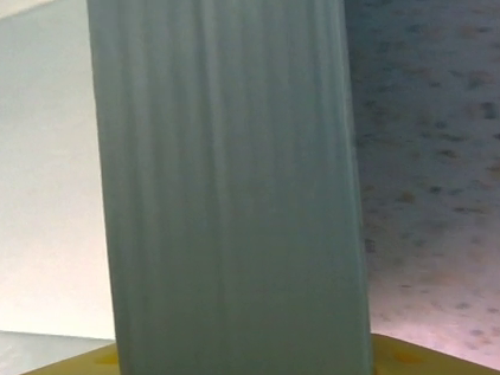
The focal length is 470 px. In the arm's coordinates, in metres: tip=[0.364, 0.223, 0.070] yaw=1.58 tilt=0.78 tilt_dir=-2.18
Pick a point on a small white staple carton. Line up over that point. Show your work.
Small white staple carton: at (1, 230)
Going straight down, the gripper lands at: (387, 290)
Gap right in the image ~ -0.156 m
Gap up in the image ~ 0.011 m
Image right, in the arm's axes = (cos(yaw), sin(yaw)) = (cos(1.58), sin(1.58)) = (-0.009, 1.000)
Image up, in the arm's axes = (-sin(yaw), cos(yaw)) = (-1.000, -0.009)
Move = gap right * image right + gap up * image up = -0.156 * (-0.009, 1.000) + 0.011 * (-1.000, -0.009) = (-0.010, -0.156) m
New position = tip + move = (0.364, 0.223) + (-0.010, -0.156) = (0.354, 0.067) m
Distance to move = sqrt((-0.010)**2 + (-0.156)**2) = 0.156 m
Already lined up (within 0.02 m)? 0.156 >= 0.02, so no
